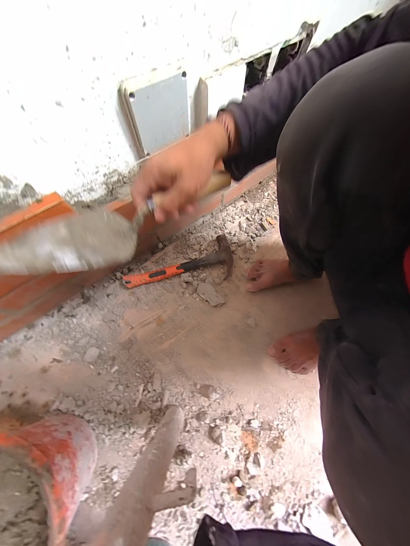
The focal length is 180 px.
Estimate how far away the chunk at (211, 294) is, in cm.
49.5
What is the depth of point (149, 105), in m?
0.28
